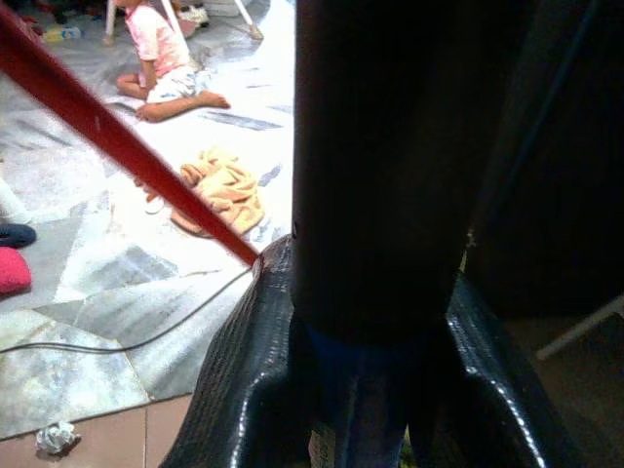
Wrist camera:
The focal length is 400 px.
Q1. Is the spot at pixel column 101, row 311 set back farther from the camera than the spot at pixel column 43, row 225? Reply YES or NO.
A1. NO.

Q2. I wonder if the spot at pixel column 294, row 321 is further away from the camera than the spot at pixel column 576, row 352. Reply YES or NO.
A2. NO.

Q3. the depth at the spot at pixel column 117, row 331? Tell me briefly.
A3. I'd say 958 millimeters.

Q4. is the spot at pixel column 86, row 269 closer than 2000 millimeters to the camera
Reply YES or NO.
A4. YES.

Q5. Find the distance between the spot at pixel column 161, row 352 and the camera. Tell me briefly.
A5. 919 millimeters from the camera.

